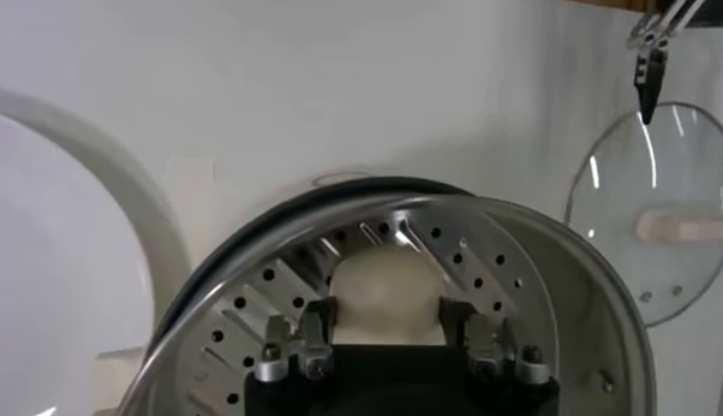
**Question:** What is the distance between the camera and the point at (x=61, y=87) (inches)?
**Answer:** 12.5 inches

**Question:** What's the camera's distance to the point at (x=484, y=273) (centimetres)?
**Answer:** 27.3 centimetres

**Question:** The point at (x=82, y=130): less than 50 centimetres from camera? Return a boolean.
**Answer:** true

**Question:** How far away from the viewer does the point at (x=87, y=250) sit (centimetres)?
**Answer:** 32.5 centimetres

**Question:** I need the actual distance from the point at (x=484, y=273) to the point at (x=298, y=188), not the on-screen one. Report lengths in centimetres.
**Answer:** 18.9 centimetres

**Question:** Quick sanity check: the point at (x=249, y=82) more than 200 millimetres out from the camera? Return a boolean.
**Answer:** true

